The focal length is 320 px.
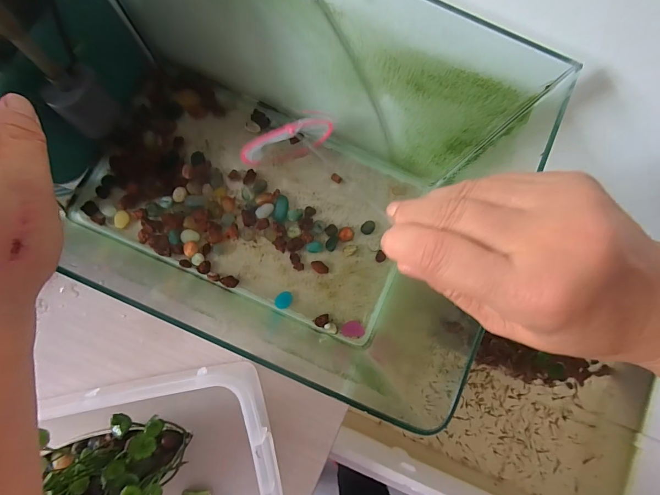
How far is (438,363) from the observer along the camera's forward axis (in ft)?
1.880

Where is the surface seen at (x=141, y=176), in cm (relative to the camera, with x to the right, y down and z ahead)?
(-23.8, -9.0, 41.0)

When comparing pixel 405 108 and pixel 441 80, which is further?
pixel 405 108

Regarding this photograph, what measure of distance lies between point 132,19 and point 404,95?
31.8 cm

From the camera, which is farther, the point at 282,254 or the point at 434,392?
the point at 434,392

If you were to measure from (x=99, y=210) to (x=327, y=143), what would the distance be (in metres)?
0.296

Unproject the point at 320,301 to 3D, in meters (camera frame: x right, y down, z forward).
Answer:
(-0.012, 0.068, 0.409)

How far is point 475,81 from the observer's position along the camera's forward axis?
9.47 inches

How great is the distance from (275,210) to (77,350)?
0.292 m

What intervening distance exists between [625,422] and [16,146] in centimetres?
85.3

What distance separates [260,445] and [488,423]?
434 mm

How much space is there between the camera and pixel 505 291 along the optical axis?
11.9 cm

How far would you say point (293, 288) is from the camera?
409 mm

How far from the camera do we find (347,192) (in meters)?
0.428

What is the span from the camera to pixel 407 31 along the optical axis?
0.770 feet

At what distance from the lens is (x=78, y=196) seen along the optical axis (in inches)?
15.62

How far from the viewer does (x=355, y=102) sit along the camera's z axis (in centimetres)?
33.3

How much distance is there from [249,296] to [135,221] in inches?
6.67

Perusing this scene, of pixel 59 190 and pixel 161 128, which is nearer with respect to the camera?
pixel 59 190

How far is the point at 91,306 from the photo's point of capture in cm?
40.5

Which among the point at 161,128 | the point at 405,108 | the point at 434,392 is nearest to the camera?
the point at 405,108

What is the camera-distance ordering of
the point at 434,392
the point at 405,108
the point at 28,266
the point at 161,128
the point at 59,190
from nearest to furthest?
the point at 28,266, the point at 405,108, the point at 59,190, the point at 161,128, the point at 434,392

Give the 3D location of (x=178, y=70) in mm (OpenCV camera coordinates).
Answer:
(-201, -234, 431)
